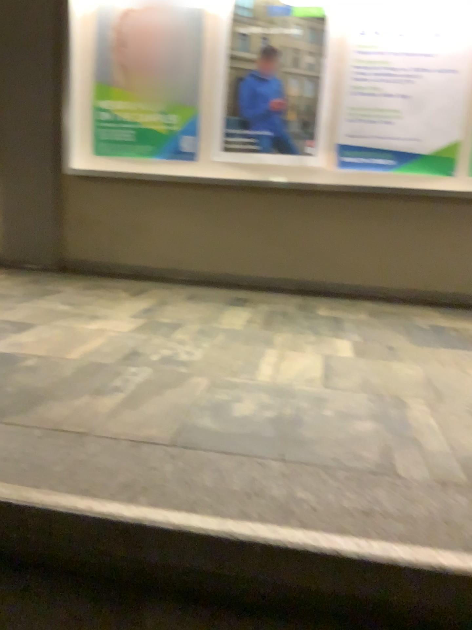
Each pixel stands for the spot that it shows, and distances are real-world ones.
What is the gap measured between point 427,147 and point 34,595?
11.7 ft

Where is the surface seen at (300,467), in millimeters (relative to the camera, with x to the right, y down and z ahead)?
(156, 384, 1272)

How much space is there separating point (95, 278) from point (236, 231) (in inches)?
44.7

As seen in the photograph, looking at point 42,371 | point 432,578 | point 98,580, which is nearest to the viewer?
point 432,578

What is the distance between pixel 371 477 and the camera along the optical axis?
126 cm

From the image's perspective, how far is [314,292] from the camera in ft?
13.1

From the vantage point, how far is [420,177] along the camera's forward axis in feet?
12.0

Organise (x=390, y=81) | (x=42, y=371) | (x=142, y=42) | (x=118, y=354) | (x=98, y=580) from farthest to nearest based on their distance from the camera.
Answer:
(x=142, y=42) > (x=390, y=81) > (x=118, y=354) > (x=42, y=371) > (x=98, y=580)

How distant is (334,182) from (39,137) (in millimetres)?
2305

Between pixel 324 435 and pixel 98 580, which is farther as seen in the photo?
pixel 324 435

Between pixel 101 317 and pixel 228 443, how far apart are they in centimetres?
147

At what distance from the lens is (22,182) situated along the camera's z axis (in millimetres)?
4125

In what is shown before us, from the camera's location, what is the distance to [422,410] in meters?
1.75

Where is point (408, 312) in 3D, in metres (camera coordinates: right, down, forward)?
(1.12, 0.03, 3.41)

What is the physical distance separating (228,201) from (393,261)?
1.31 metres

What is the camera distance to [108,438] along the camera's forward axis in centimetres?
136

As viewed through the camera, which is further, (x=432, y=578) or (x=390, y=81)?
(x=390, y=81)

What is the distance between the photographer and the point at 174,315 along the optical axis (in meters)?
2.91

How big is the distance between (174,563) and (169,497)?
124 mm

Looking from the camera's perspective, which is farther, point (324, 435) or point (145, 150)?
point (145, 150)

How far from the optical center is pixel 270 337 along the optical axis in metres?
2.59

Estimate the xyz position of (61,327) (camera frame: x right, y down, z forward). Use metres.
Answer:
(-0.79, 0.09, 2.41)

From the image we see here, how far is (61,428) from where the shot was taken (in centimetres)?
139
